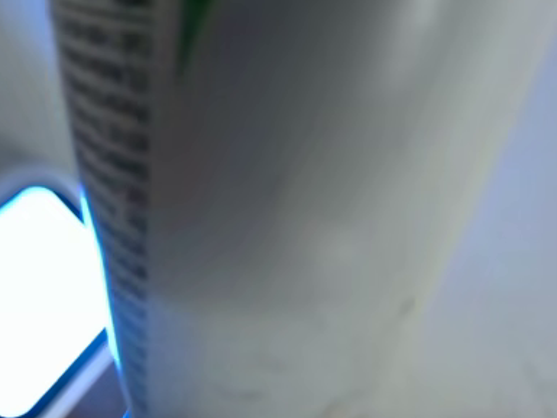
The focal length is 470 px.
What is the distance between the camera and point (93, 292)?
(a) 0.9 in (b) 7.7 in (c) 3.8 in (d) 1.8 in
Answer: b
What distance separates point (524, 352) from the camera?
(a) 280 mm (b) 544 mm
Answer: a
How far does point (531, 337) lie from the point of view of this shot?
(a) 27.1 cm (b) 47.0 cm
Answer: a
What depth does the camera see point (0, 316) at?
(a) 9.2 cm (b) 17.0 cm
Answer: b
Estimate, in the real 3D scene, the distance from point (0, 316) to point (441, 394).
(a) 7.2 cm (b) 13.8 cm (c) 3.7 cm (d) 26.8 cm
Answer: d
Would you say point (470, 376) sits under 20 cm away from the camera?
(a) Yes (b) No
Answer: b
